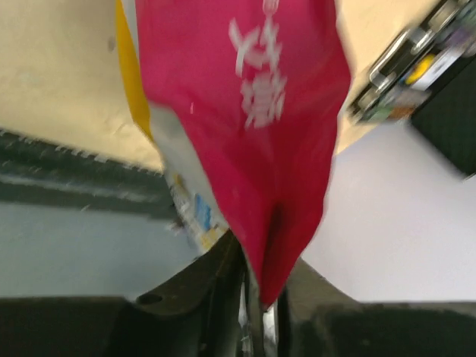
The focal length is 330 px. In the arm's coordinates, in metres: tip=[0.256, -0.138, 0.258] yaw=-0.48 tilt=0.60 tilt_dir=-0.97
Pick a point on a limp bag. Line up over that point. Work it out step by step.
Limp bag: at (244, 64)
Going straight down, the gripper lands: above the picture
Offset right in the picture: about 0.015 m
Offset up in the picture: about 0.066 m (as if seen from straight overhead; perspective puts the point's pixel below the landing spot)
Picture right, in the arm's axes = (cos(yaw), sin(yaw)) = (cos(-0.48), sin(-0.48)) = (0.887, -0.462)
Picture up, in the arm's axes = (-sin(yaw), cos(yaw)) = (0.462, 0.887)
Move = offset right * picture right + offset up * picture up = 0.015 * (0.887, -0.462) + 0.066 * (0.462, 0.887) = (0.044, 0.052) m
New position = tip + move = (0.256, -0.138) + (0.044, 0.052) = (0.300, -0.086) m
Distance to move = sqrt(0.044^2 + 0.052^2) = 0.068 m
Lined up to begin with (within 0.02 m)? 0.068 >= 0.02, so no
